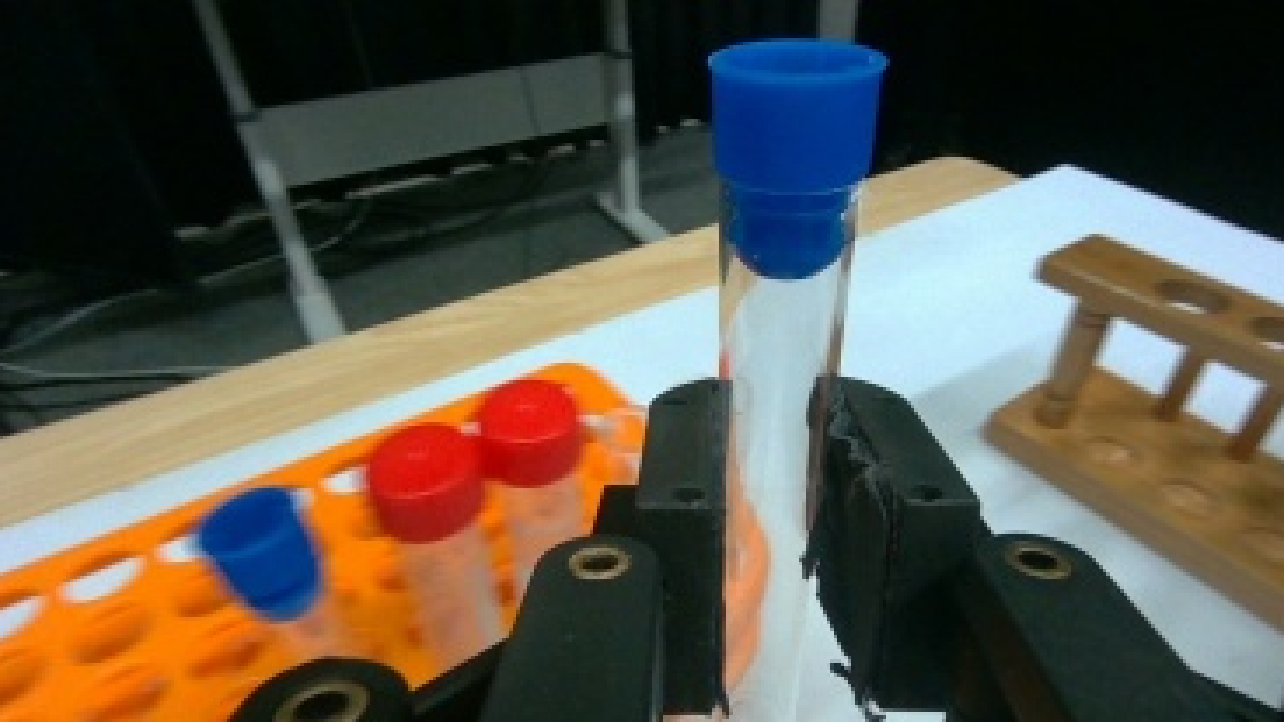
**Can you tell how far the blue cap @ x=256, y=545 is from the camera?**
119 mm

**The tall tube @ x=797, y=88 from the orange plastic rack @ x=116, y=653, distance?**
223 mm

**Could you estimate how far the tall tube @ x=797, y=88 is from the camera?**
58 mm

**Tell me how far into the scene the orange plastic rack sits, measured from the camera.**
192 mm

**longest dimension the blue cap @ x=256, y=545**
22 mm

